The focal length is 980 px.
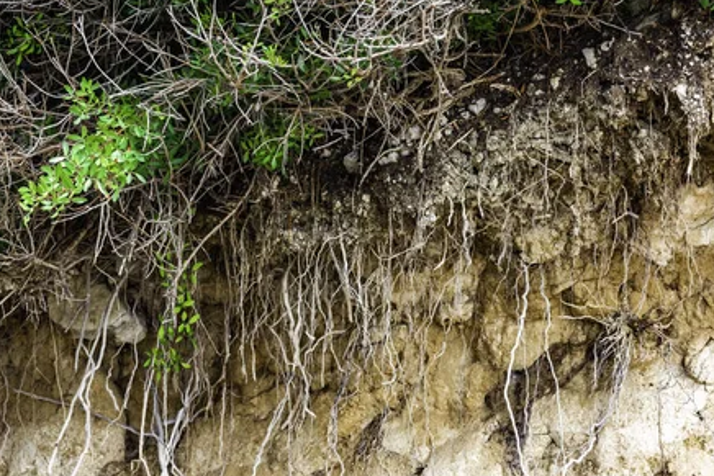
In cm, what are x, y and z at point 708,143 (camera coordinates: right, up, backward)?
(102, 28, -282)

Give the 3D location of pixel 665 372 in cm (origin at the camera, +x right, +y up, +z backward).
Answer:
(96, -42, -302)

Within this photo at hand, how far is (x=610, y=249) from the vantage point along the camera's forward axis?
117 inches

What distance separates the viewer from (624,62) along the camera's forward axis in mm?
2656

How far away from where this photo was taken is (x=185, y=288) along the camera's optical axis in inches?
117

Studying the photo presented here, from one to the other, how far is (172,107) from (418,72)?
0.66m

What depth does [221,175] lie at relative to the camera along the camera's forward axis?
292 centimetres

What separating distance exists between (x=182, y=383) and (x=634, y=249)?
1.53 metres

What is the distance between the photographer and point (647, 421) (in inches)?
117

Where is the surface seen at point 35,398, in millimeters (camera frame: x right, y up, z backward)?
(-1113, -556, -3423)

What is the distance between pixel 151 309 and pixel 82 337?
231 millimetres

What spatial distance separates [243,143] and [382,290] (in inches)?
25.3

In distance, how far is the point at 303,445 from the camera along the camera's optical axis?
321 centimetres

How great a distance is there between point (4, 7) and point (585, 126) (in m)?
1.62

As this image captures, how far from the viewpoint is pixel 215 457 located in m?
3.29

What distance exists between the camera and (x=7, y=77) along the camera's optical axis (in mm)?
2614

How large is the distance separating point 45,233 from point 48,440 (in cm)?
88

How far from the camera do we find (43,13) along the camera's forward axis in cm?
267
